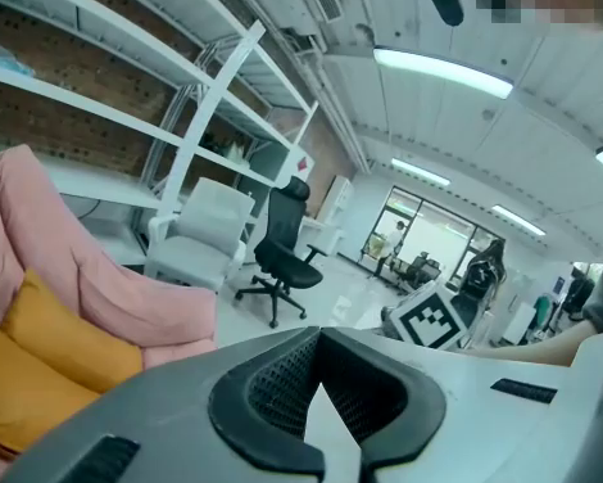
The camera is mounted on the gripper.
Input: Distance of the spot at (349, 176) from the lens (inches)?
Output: 202.5 in
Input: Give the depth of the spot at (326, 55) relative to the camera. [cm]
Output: 170.4 cm
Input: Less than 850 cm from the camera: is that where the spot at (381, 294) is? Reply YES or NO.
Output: YES
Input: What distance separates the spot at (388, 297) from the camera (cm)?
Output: 361.6 cm
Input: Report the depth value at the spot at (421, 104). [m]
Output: 1.974 m
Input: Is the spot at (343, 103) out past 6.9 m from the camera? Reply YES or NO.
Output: NO
